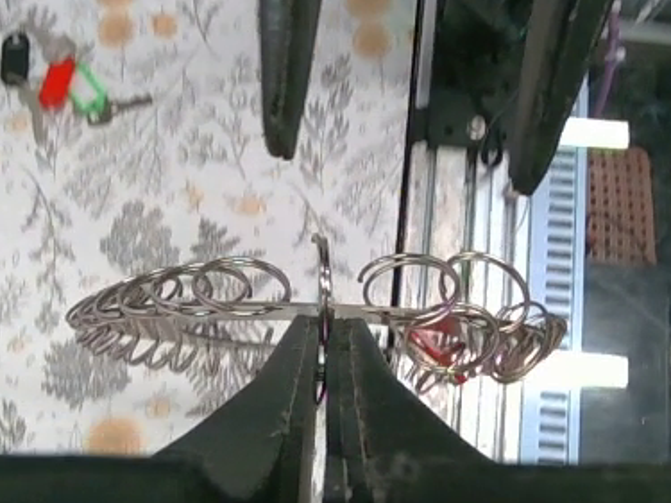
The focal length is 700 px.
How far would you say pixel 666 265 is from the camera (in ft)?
1.634

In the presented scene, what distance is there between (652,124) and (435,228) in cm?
18.6

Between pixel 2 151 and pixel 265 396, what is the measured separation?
50.5 centimetres

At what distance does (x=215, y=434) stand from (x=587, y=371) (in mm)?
445

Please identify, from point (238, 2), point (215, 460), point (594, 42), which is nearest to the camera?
point (215, 460)

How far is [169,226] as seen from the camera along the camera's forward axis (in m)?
0.511

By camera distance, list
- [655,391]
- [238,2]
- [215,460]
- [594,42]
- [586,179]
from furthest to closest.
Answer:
[238,2], [586,179], [655,391], [594,42], [215,460]

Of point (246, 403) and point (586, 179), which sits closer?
point (246, 403)

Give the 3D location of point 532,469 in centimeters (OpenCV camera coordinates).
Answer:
(1.0, 1.1, 3.4)

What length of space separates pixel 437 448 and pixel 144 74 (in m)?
0.513

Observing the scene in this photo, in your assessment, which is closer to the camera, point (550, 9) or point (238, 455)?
point (238, 455)

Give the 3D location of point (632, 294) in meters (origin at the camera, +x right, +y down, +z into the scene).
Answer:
(0.211, 0.030, 0.493)

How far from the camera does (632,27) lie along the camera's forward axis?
542 millimetres

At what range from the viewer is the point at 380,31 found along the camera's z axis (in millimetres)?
543

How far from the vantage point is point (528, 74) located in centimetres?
11.9

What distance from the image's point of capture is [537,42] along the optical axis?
4.58 inches

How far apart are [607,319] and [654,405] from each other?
0.065 meters

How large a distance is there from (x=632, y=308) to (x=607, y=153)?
11.7cm

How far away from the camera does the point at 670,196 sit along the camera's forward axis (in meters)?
0.511

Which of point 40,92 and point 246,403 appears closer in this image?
point 246,403

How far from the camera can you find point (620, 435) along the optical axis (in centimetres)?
47.2

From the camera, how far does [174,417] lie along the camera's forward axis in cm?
48.0

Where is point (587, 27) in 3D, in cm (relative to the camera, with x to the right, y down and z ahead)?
(4.0, -3.6, 11.0)
